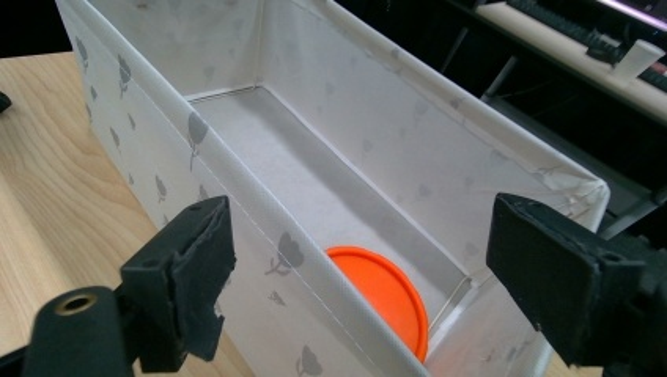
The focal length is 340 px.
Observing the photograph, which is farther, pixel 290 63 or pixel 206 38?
pixel 290 63

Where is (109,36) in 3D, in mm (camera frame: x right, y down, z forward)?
(-156, -107, 238)

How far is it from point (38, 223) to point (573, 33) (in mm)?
1474

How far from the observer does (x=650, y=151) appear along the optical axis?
138.5cm

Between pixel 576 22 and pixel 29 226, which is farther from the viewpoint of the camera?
pixel 576 22

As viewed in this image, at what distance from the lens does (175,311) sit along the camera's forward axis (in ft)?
0.21

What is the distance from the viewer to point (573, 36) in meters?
1.13

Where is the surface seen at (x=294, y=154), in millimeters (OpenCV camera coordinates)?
(-53, -50, 489)

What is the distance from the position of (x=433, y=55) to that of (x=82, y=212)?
2.05 m

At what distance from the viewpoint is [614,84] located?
92.8 centimetres

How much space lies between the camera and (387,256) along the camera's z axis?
0.42m

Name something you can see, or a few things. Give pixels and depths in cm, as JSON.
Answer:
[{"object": "orange disc", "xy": [378, 292], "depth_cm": 35.7}]

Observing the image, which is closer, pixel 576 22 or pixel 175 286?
pixel 175 286

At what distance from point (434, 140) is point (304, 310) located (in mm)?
291

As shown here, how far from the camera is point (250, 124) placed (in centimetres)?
50.3

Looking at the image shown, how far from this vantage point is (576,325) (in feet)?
0.21

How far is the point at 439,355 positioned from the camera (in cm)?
33.4

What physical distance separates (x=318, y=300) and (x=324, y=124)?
1.249 ft
